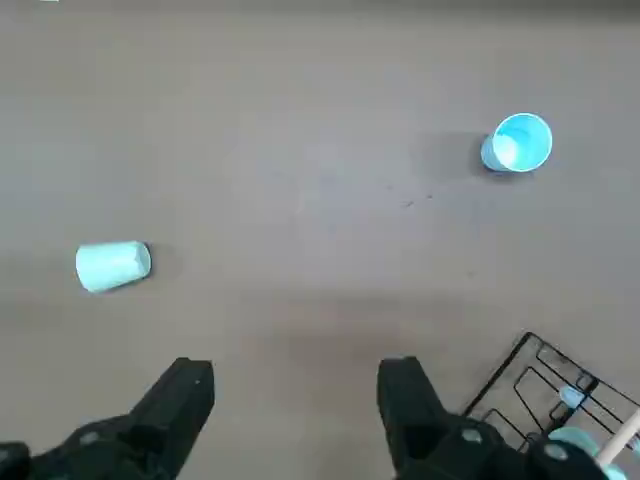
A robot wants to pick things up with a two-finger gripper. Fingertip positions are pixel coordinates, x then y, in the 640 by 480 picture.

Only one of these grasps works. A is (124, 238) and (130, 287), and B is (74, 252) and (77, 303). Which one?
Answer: A

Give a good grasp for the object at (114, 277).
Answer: [[115, 238], [130, 285]]

